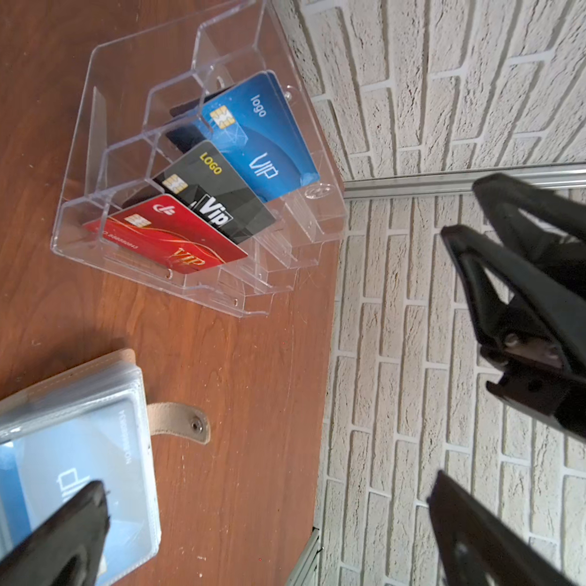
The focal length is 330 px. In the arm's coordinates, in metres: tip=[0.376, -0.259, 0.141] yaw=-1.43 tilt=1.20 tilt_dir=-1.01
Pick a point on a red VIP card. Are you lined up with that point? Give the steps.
Red VIP card: pixel (165, 238)
Spot straight below the gripper: (41, 426)
Gap right in the image ≈ 0.069 m
Gap up in the image ≈ 0.078 m
Image right, in the arm's axes = (cos(yaw), sin(yaw)) = (cos(-1.43), sin(-1.43)) = (0.140, -0.990)
Image up, in the arm's axes = (-sin(yaw), cos(yaw)) = (0.990, 0.140)
Move = gap right · image right + gap up · image up = 0.069 · (0.140, -0.990) + 0.078 · (0.990, 0.140) = (0.087, -0.057) m
Goal = tip + move = (0.376, -0.259) + (0.087, -0.057) = (0.463, -0.316) m
Distance to move = √(0.087² + (-0.057)²) = 0.104 m
Lined up (within 0.02 m)? 0.104 ≥ 0.02, so no
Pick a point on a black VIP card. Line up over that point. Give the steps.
Black VIP card: pixel (216, 198)
Spot straight below the gripper: (41, 426)
Gap right in the image ≈ 0.072 m
Gap up in the image ≈ 0.097 m
Image right, in the arm's axes = (cos(yaw), sin(yaw)) = (cos(-1.43), sin(-1.43)) = (0.140, -0.990)
Image up, in the arm's axes = (-sin(yaw), cos(yaw)) = (0.990, 0.140)
Move = gap right · image right + gap up · image up = 0.072 · (0.140, -0.990) + 0.097 · (0.990, 0.140) = (0.106, -0.058) m
Goal = tip + move = (0.376, -0.259) + (0.106, -0.058) = (0.482, -0.317) m
Distance to move = √(0.106² + (-0.058)²) = 0.121 m
Lined up already (within 0.02 m)? 0.121 ≥ 0.02, so no
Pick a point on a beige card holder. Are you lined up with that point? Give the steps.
Beige card holder: pixel (94, 369)
Spot straight below the gripper: (41, 426)
Gap right in the image ≈ 0.040 m
Gap up in the image ≈ 0.011 m
Image right, in the arm's axes = (cos(yaw), sin(yaw)) = (cos(-1.43), sin(-1.43)) = (0.140, -0.990)
Image up, in the arm's axes = (-sin(yaw), cos(yaw)) = (0.990, 0.140)
Move = gap right · image right + gap up · image up = 0.040 · (0.140, -0.990) + 0.011 · (0.990, 0.140) = (0.016, -0.038) m
Goal = tip + move = (0.376, -0.259) + (0.016, -0.038) = (0.392, -0.297) m
Distance to move = √(0.016² + (-0.038)²) = 0.041 m
Lined up (within 0.02 m)? 0.041 ≥ 0.02, so no
